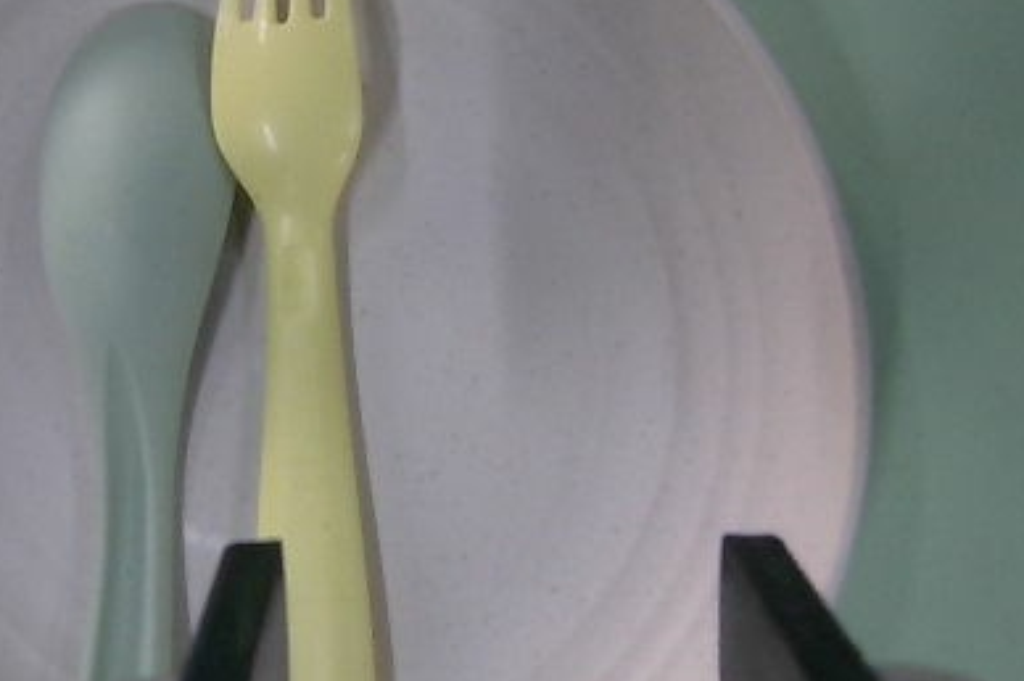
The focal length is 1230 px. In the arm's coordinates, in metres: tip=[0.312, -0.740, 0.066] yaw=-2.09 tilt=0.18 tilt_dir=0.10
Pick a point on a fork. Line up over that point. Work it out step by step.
Fork: at (283, 54)
Where the gripper would land: (515, 497)
Error right in the image ≈ -0.038 m
Error up in the image ≈ 0.080 m
Image right, in the arm's axes = (cos(yaw), sin(yaw)) = (cos(-2.09), sin(-2.09)) = (-0.496, -0.868)
Image up, in the arm's axes = (-sin(yaw), cos(yaw)) = (0.868, -0.496)
Move = error right × image right + error up × image up = -0.038 × (-0.496, -0.868) + 0.080 × (0.868, -0.496) = (0.088, -0.007) m
Goal = tip + move = (0.312, -0.740) + (0.088, -0.007) = (0.400, -0.747) m
Distance to move = √(0.088² + (-0.007)²) = 0.088 m
Lined up already (within 0.02 m)? 0.088 ≥ 0.02, so no
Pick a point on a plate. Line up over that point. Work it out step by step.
Plate: at (610, 344)
Where the gripper would land: (515, 497)
Error right in the image ≈ 0.017 m
Error up in the image ≈ 0.028 m
Image right, in the arm's axes = (cos(yaw), sin(yaw)) = (cos(-2.09), sin(-2.09)) = (-0.496, -0.868)
Image up, in the arm's axes = (-sin(yaw), cos(yaw)) = (0.868, -0.496)
Move = error right × image right + error up × image up = 0.017 × (-0.496, -0.868) + 0.028 × (0.868, -0.496) = (0.016, -0.029) m
Goal = tip + move = (0.312, -0.740) + (0.016, -0.029) = (0.328, -0.769) m
Distance to move = √(0.016² + (-0.029)²) = 0.033 m
Lined up already (within 0.02 m)? 0.033 ≥ 0.02, so no
